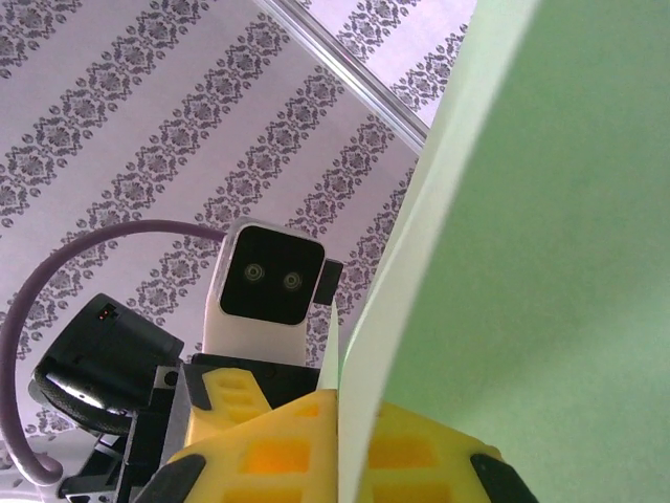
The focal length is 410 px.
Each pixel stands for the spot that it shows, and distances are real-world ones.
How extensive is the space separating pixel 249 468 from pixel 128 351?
0.628 ft

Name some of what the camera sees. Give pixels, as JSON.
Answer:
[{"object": "sheet", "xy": [544, 241]}]

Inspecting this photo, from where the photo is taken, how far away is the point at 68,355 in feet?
0.694

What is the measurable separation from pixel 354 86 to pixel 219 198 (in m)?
0.340

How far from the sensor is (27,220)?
0.632 meters

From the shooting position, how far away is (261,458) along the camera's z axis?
6.8 centimetres

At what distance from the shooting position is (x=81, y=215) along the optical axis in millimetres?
656

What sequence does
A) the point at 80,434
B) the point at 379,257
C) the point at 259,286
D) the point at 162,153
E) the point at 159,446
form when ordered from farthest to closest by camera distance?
the point at 379,257, the point at 162,153, the point at 80,434, the point at 259,286, the point at 159,446

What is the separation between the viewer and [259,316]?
0.196 m

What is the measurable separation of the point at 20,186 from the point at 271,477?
0.758 m

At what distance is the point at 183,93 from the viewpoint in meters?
0.710

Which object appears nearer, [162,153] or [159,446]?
[159,446]

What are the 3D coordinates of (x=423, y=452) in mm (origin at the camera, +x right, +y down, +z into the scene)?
(14, 32, 67)

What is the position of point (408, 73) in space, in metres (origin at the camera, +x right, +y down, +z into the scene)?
(0.130, -0.322, 0.726)

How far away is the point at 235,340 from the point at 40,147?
646mm

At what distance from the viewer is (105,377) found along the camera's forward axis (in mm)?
217

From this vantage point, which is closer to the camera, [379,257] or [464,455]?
[464,455]

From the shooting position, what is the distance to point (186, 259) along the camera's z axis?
706mm
